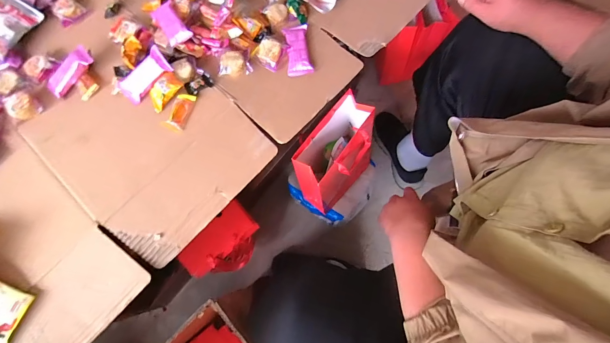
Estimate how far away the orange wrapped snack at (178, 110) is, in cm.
49.6
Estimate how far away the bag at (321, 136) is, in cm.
68.3
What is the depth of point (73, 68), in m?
0.502
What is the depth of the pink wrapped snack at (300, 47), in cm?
54.4
